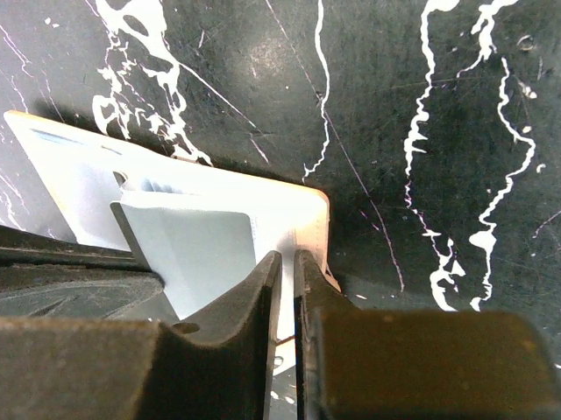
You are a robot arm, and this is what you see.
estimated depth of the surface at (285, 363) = 8.7 inches.
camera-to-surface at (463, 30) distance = 3.1 inches.
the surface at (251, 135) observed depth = 5.0 inches.
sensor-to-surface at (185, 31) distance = 4.6 inches.
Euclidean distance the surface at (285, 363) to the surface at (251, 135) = 5.8 inches.
